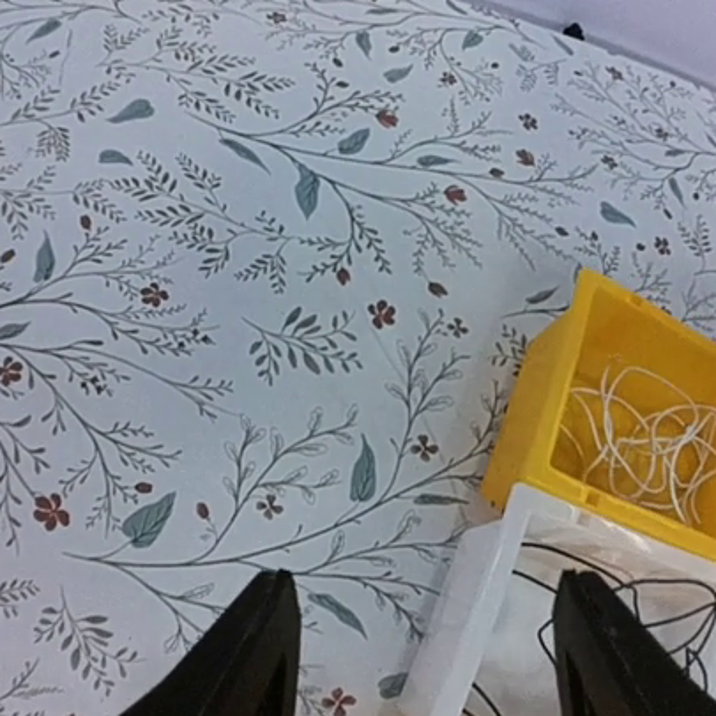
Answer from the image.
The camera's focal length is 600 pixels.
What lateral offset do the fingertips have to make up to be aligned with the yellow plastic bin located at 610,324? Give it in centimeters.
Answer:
right: 9.7
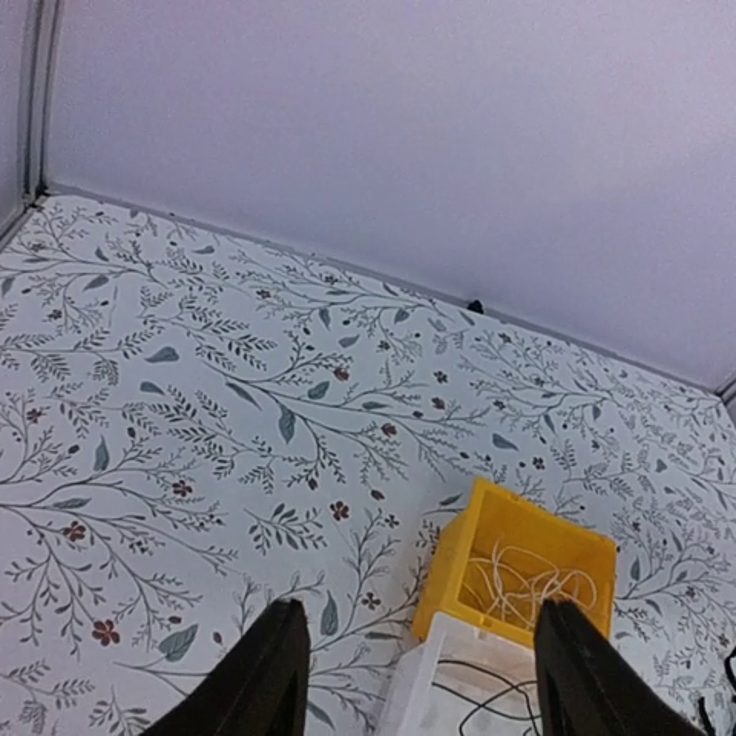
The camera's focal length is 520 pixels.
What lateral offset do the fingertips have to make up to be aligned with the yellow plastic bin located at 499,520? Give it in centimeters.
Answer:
right: 6.0
